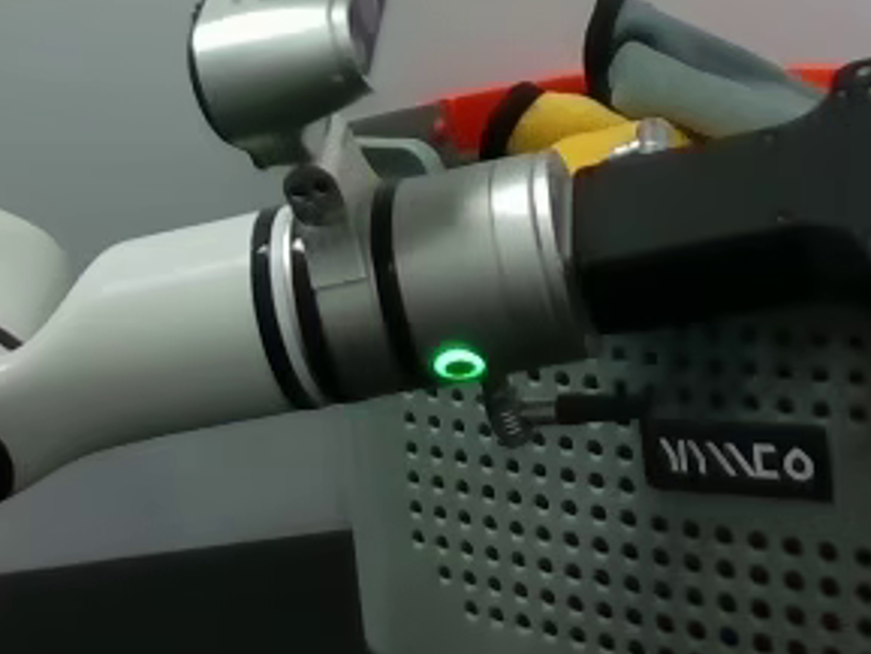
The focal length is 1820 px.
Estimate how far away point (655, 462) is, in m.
0.545
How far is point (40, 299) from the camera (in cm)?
52.5
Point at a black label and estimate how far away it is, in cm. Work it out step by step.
Position in the image: (757, 459)
Endpoints: (647, 453), (831, 464)
Apparent size = √((831 - 647)² + (464 - 453)²) = 184 px
Physical size ≈ 5.4 cm
Depth = focal length · physical size / apparent size = 1820 · 5.4 / 184 = 53.4 cm
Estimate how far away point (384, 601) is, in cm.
63.0
